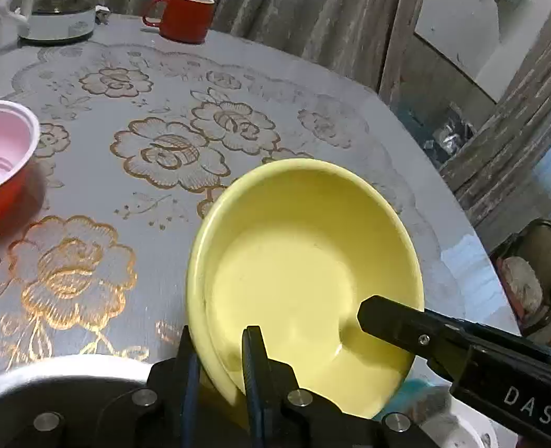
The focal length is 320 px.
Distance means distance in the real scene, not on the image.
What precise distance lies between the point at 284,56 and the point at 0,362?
73.9 centimetres

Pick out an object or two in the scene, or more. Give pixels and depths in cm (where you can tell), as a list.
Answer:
- yellow bowl [306,272]: 16.7 cm
- round table [170,104]: 34.5 cm
- red mug [183,15]: 46.1 cm
- metal plate [23,413]: 8.7 cm
- white dish [468,439]

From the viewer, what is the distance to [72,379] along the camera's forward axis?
10.0 centimetres

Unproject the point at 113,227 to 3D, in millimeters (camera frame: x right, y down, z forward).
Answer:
(-117, 1, 213)

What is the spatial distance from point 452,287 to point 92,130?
0.460m

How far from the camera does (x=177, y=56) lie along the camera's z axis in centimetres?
44.7

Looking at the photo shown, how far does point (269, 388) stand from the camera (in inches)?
3.22

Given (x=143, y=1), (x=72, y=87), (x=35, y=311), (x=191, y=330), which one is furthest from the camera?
(x=143, y=1)

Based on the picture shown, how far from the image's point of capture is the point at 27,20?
292mm

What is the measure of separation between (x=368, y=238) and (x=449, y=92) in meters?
2.797

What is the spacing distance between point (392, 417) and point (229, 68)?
0.529 m

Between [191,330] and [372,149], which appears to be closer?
[191,330]

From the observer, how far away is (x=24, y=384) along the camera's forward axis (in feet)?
0.285

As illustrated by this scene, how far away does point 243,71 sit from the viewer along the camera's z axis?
0.504 m

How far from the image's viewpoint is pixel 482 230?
2.119 metres

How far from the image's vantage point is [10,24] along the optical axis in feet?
1.151

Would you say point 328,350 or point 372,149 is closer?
point 328,350

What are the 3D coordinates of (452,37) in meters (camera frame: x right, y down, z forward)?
(1.433, -1.439, 1.903)
